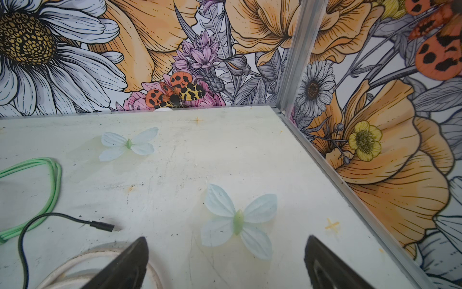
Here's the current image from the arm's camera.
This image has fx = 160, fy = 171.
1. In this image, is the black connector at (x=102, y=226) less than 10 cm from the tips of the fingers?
nope
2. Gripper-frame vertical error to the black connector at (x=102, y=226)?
6.3 cm down
